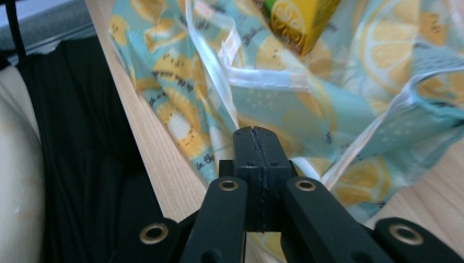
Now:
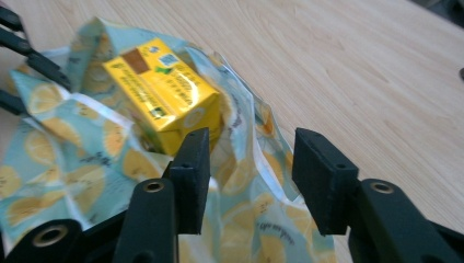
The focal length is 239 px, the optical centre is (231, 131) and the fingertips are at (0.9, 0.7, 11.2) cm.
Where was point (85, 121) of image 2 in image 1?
out of view
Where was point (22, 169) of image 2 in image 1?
[131, 21]
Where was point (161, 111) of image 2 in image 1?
out of view
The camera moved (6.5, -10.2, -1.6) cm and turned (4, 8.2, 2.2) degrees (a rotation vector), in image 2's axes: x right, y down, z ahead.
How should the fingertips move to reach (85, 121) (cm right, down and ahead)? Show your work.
Match in image 1: out of view, so can't triangulate
Depth by eye ~ 19.1 cm
Right of the camera = (x - centre x) * depth / focal length = (85 - 231) * 19.1 / 239 = -11.7 cm
Down from the camera = (y - centre y) * depth / focal length = (121 - 131) * 19.1 / 239 = -0.8 cm
From the fingertips = (right, down, depth) - fingertips = (-11.7, -0.8, 19.1) - (0.9, 0.7, 11.2) = (-12.6, -1.5, 7.9) cm
Is that point where the fingertips would close? no
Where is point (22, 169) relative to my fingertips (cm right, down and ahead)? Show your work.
Match in image 1: (131, 21)
Lens distortion: small
Without the rotation = (131, 21) rotated by (-4, -8.2, -2.2) degrees = (88, 38)
Shift in y = 38 - 169 = -131 px
Pixels from centre = 38 - 131 = -93 px
Depth = (focal length * move down - pixels from centre * move ahead) / shift = (239 * (-10.2) - (-93) * (-1.6)) / (-131) = (-2437.8 - 148.8) / (-131) = -2586.6 / (-131) = 19.7 cm
Right of the camera ~ -17.4 cm
Down from the camera ~ 3.2 cm
From the fingertips = (right, down, depth) - fingertips = (-17.4, 3.2, 19.7) - (0.9, 0.7, 11.2) = (-18.3, 2.5, 8.5) cm
Is that point where the fingertips would close? no
